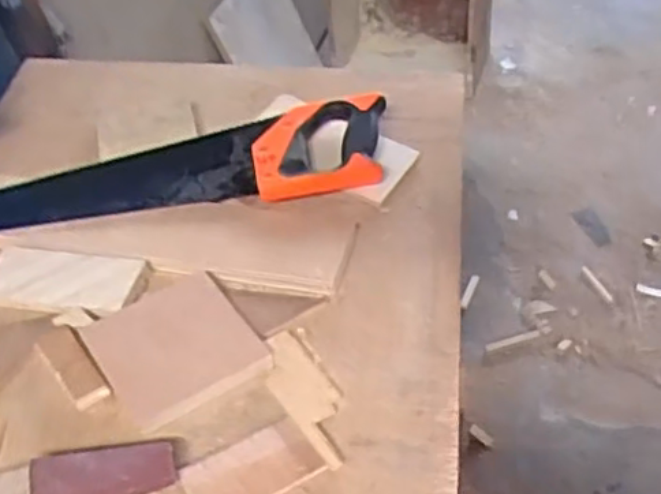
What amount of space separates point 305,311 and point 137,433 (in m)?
0.17

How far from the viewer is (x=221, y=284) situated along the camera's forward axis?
0.76 metres

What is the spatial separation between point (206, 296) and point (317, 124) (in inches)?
9.22

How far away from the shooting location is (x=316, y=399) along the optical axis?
0.67 meters

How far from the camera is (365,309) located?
0.74 m

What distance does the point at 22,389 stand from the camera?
2.313ft

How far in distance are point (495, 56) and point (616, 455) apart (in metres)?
1.31

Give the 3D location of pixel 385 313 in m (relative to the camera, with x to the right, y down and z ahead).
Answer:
(0.050, 0.059, 0.727)

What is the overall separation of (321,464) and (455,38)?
1.95 m

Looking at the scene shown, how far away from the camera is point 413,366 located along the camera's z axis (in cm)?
68.8

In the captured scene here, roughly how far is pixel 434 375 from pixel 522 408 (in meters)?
0.90

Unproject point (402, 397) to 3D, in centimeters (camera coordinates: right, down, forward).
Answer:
(5.9, 12.5, 67.2)

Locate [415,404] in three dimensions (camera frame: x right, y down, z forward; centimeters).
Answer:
(7.0, 13.0, 66.6)

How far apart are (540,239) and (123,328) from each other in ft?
4.20

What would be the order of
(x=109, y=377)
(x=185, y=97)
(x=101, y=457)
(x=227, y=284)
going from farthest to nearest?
1. (x=185, y=97)
2. (x=227, y=284)
3. (x=109, y=377)
4. (x=101, y=457)

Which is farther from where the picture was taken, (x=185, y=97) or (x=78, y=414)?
(x=185, y=97)

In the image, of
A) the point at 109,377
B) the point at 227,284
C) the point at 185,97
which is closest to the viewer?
the point at 109,377

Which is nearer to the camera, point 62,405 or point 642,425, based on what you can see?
point 62,405

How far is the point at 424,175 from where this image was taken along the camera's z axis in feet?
2.80

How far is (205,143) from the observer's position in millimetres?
874

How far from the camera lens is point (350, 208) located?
2.694ft

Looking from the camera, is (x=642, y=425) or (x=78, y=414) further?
(x=642, y=425)

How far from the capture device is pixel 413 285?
73.9cm
